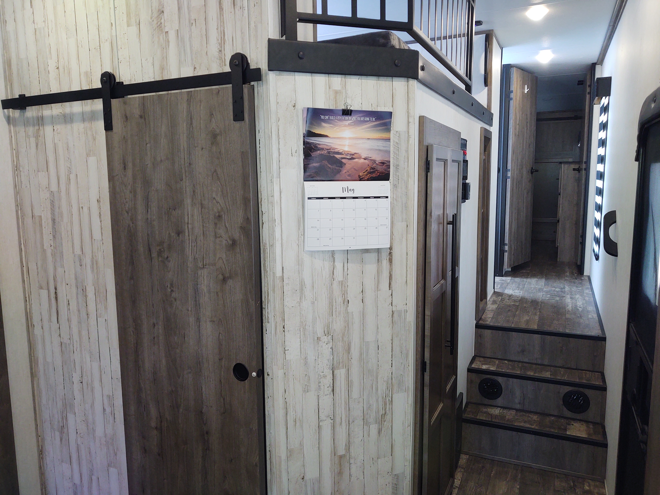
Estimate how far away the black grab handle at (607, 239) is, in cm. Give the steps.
Edges: (610, 210), (610, 255)
True span ≈ 22.6 cm
Apparent span = 255 - 210 = 45 px
Focal length ≈ 520 px
Distance = focal length * true span / apparent span = 520 * 22.6 / 45 = 261.2 cm
